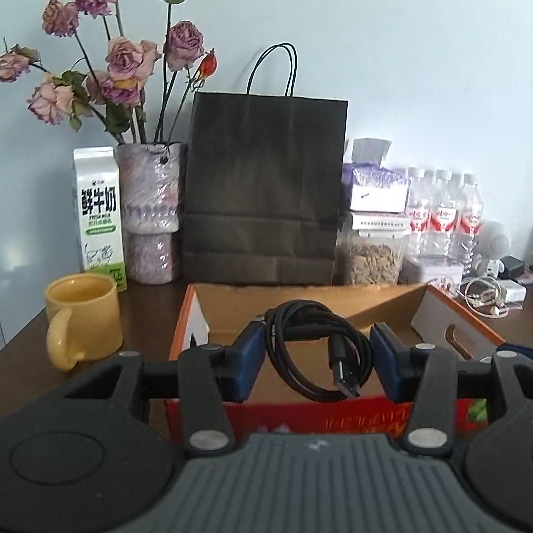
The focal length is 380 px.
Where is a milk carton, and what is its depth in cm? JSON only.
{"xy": [99, 215], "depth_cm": 50.5}
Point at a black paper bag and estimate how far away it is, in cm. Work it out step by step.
Location: (264, 184)
Endpoints: (187, 158), (340, 170)
Span in pixels = √((340 − 187)² + (170 − 158)²) = 153 px
Real span ≈ 24.8 cm
Distance = focal length × real span / span in pixels = 380 × 24.8 / 153 = 61.6 cm
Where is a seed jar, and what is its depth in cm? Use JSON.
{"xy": [372, 257], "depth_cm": 63.2}
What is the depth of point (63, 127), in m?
0.600
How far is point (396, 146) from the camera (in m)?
0.710
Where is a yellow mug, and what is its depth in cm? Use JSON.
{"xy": [84, 317], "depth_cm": 34.4}
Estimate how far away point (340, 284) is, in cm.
66.1
